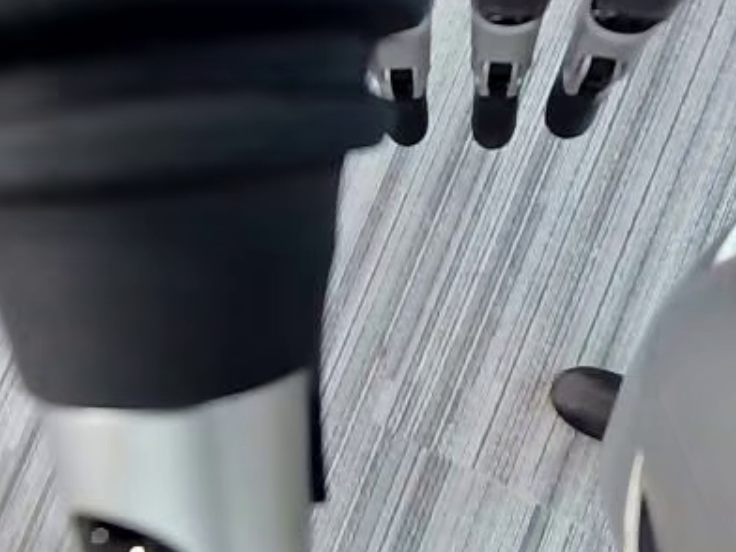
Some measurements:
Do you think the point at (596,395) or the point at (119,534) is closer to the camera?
the point at (119,534)
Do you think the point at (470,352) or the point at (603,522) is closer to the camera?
the point at (603,522)
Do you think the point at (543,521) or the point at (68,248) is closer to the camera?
the point at (68,248)
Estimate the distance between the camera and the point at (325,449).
68.4 centimetres
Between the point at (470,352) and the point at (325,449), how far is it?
21.2 centimetres
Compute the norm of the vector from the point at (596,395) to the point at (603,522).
12.4 centimetres
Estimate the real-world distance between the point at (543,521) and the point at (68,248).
60.3 centimetres
